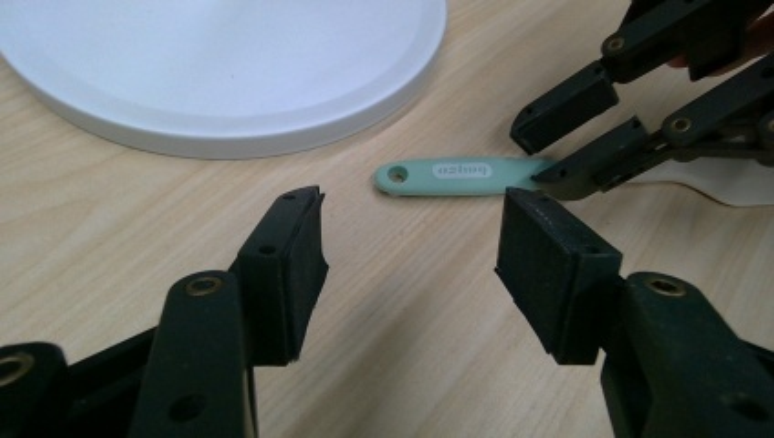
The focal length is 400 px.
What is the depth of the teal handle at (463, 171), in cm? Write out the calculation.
Real size ≈ 1.5 cm
Edges: (463, 157), (463, 194)
Size in pixels = 194 - 157 = 37 px
Distance from the camera = focal length * real size / size in pixels = 400 * 1.5 / 37 = 16.2 cm
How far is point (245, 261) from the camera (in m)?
0.075
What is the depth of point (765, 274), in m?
0.162
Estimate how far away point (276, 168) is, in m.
0.156
